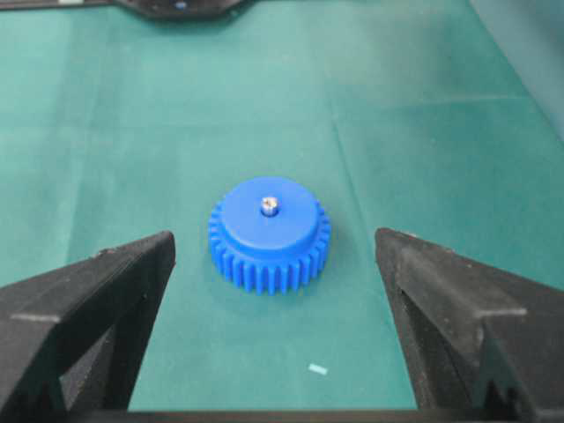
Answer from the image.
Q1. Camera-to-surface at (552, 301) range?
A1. 3.8 in

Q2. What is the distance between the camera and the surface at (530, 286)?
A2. 4.1 in

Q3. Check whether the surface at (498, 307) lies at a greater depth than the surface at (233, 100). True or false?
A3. False

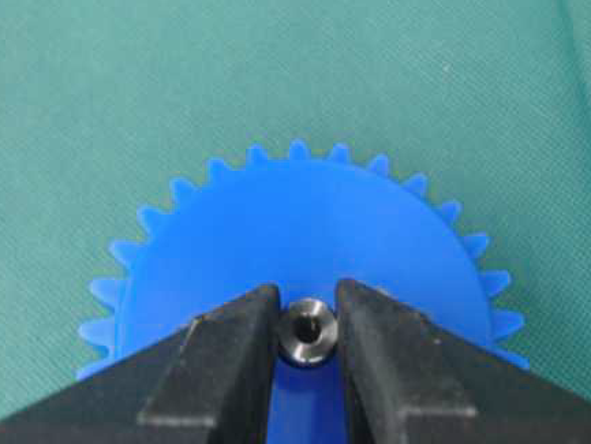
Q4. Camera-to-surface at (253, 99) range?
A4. 8.6 in

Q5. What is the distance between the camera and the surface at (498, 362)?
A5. 4.3 in

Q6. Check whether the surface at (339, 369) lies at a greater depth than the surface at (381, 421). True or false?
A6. True

